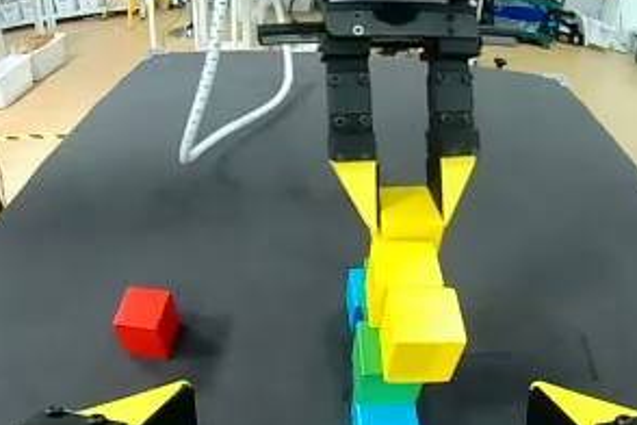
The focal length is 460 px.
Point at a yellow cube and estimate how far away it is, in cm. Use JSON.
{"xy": [423, 326], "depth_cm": 18.0}
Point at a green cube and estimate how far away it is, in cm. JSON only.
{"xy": [371, 391], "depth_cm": 20.4}
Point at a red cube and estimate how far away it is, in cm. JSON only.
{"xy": [144, 322], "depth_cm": 23.3}
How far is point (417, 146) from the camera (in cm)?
46.7
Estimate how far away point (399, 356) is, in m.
0.177
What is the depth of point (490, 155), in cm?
47.0
